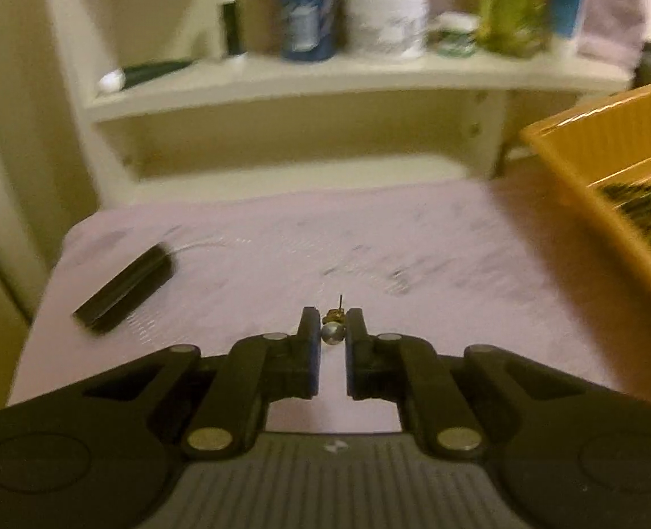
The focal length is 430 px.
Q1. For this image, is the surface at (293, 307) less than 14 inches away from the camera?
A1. yes

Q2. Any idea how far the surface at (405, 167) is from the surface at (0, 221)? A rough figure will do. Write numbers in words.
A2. seventeen inches

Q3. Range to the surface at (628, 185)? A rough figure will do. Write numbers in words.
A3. eleven inches

